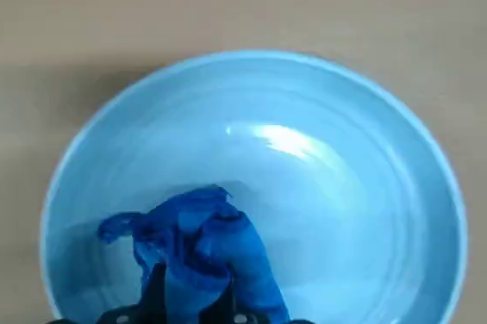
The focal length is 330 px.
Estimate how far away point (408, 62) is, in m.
0.154
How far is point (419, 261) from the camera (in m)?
0.163
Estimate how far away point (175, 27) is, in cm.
15.4
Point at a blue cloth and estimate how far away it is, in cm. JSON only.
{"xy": [208, 242], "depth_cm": 13.5}
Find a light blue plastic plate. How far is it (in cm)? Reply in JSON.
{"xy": [344, 183], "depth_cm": 16.1}
